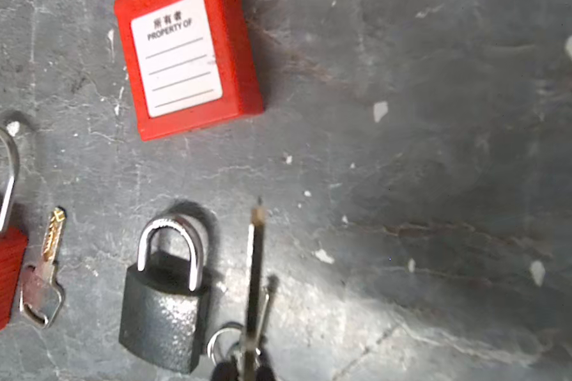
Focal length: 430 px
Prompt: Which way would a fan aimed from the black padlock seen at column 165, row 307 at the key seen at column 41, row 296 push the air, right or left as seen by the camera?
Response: left

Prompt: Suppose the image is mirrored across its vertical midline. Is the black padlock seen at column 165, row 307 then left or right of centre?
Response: right

